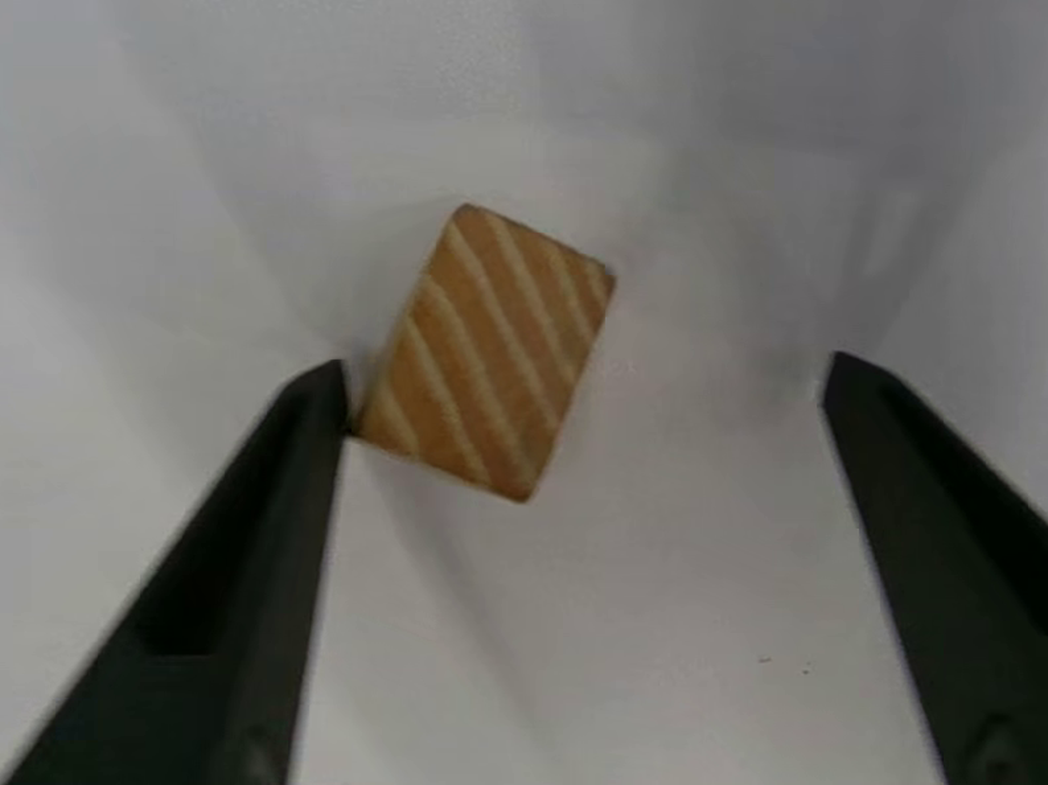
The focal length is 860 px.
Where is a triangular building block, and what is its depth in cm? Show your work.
Pixel: (485, 353)
Edge pixels: (441, 469), (537, 232)
Apparent size = √((537 - 441)² + (469 - 232)²) = 256 px
Physical size ≈ 3.6 cm
Distance = focal length × physical size / apparent size = 860 × 3.6 / 256 = 12.1 cm
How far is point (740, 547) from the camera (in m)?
0.160
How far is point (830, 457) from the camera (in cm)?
14.4
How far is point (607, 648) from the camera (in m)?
0.184
